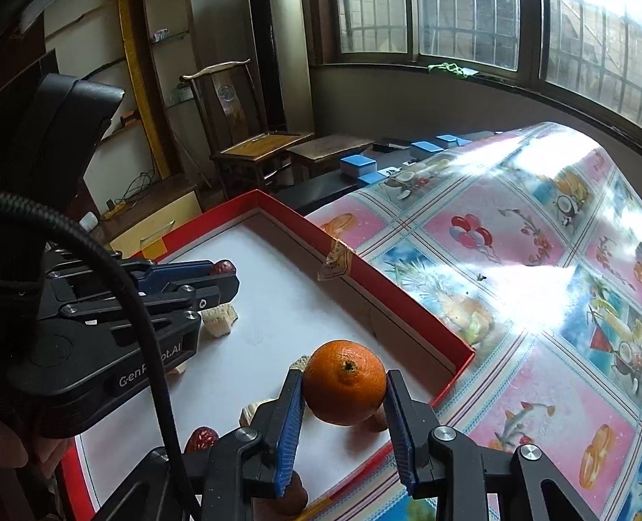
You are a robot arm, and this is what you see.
1. Distance, pixel (468, 112) to pixel (244, 247) (m)? Just the number.
1.309
2. What's the depth of pixel (468, 112) in this frame (m)? Just the number.
1.097
3. In this photo, does pixel (151, 277) lie less than 0.3m from the point the shot was taken from? (yes/no)
Yes
4. Length of the straight line joining pixel (365, 282) and pixel (467, 382) (m)? Just the number.
0.101
